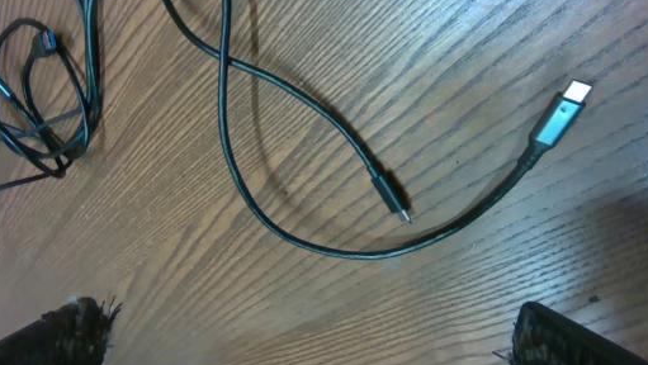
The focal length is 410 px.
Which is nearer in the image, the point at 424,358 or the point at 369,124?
the point at 369,124

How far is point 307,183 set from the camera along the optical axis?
254mm

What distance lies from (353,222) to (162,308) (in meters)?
0.25

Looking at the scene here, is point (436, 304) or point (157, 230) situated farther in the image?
point (157, 230)

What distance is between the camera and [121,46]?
28.3cm

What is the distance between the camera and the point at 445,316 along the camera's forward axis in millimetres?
245

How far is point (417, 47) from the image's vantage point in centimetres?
19.2

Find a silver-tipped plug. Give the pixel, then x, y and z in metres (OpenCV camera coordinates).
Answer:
(564,104), at (0.094, -0.031, 0.161)

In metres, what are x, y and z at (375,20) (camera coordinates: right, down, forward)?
(0.025, -0.078, 0.196)

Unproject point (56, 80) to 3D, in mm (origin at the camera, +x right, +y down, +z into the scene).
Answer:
(-224, -86, 335)

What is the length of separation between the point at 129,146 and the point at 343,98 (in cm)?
19.4

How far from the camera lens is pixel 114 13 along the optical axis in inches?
10.78

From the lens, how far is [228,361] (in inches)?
14.84

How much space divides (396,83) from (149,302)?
1.097 ft

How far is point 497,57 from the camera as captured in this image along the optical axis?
17.8cm

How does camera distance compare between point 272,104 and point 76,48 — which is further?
point 76,48

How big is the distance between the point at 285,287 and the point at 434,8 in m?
0.21

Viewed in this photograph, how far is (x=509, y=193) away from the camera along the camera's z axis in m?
0.20

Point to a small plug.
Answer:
(396, 205)
